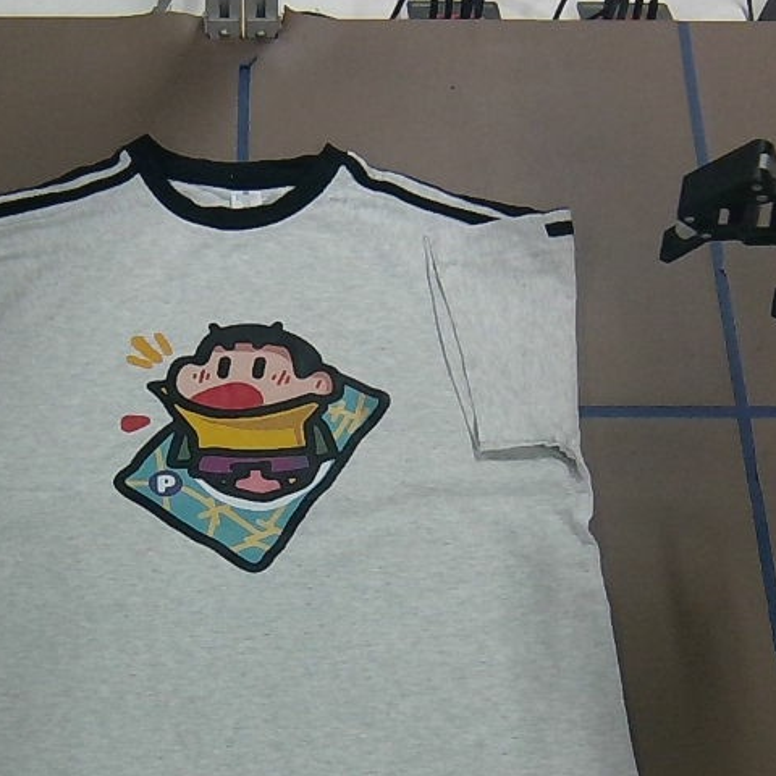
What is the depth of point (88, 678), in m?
0.820
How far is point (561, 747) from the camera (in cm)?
80.5
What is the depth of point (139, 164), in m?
0.973
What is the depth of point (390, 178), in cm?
97.4
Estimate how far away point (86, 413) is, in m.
0.896
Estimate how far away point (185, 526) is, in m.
0.857
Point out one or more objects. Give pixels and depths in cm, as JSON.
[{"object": "aluminium frame post", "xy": [241, 2], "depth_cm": 99.1}]
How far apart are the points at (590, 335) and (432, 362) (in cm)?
13.5
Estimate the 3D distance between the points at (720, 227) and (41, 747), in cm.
55.7
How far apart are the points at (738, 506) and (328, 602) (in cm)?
32.5
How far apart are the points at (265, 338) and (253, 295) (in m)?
0.043
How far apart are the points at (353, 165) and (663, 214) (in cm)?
27.1
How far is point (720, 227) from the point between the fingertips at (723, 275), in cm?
7.3
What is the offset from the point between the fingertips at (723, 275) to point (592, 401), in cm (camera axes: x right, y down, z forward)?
-3.7, 6.0, 16.8
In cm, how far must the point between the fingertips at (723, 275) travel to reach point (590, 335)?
19.5
